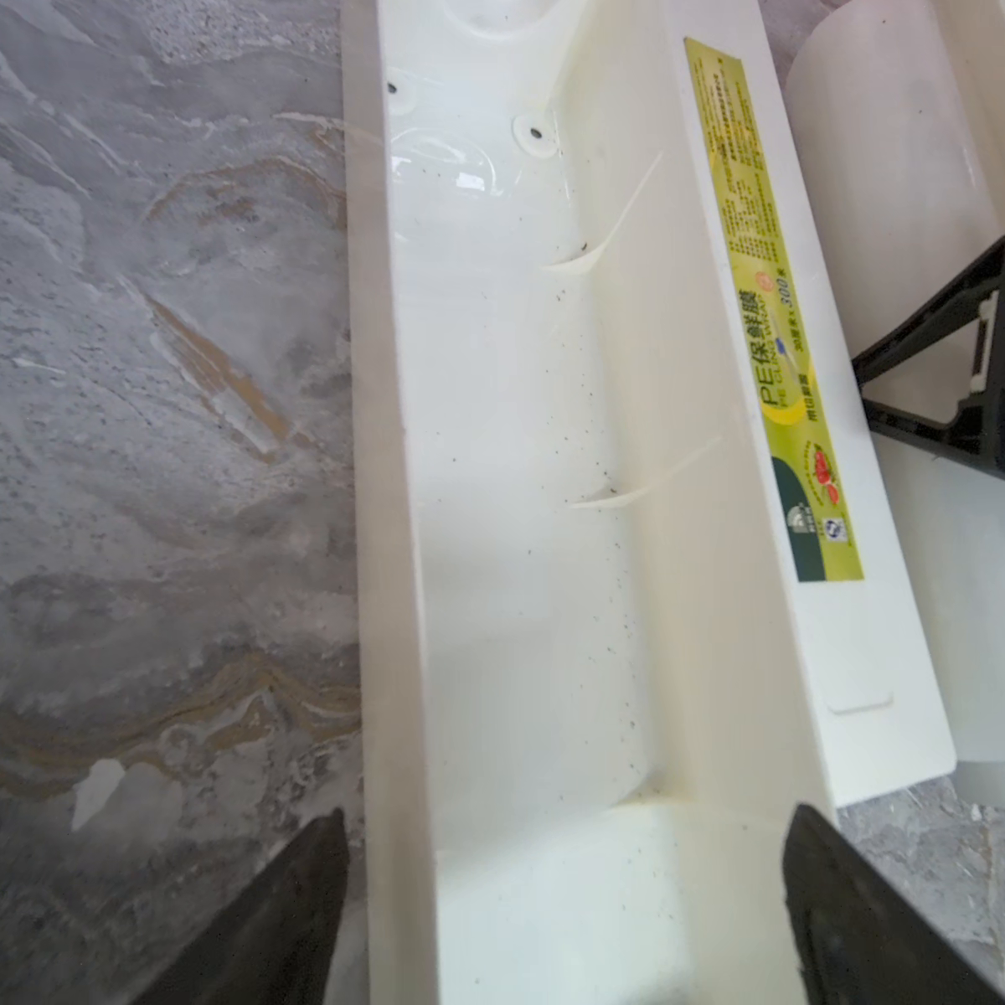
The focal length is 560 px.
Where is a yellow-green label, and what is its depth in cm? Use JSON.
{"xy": [775, 329], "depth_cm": 18.3}
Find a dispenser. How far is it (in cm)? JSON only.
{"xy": [521, 564], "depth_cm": 16.7}
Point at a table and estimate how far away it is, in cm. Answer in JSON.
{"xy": [34, 347], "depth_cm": 13.3}
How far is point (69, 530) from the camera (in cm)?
12.7
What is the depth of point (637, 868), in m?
0.157
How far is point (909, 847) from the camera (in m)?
0.201
